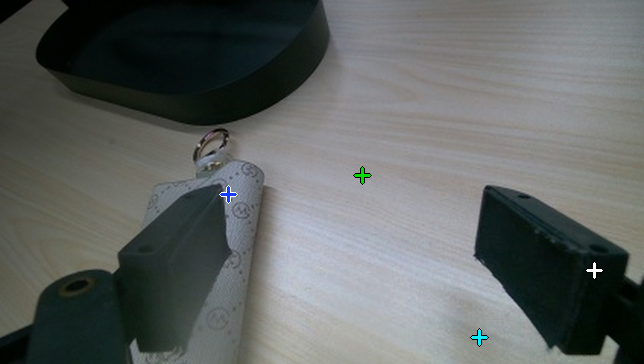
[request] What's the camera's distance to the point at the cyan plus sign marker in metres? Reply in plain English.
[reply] From the lens, the point at the cyan plus sign marker is about 0.125m away.
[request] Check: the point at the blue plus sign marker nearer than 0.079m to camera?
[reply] no
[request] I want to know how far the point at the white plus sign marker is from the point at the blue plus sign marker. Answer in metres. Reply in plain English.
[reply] The actual distance between the point at the white plus sign marker and the point at the blue plus sign marker is close to 0.139m.
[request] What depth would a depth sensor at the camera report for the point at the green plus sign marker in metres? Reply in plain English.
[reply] Seen from the camera, the point at the green plus sign marker lies at a depth of 0.177m.
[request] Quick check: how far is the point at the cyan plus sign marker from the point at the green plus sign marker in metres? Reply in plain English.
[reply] The vector from the point at the cyan plus sign marker to the point at the green plus sign marker has a length of 0.090m.
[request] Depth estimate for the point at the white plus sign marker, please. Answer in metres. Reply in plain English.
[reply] The point at the white plus sign marker is at a depth of 0.061m.
